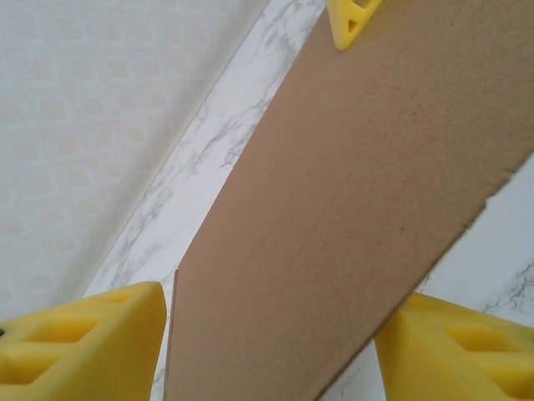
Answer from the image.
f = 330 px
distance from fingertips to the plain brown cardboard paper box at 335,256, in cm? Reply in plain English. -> The distance separating the plain brown cardboard paper box at 335,256 from the fingertips is 2 cm.
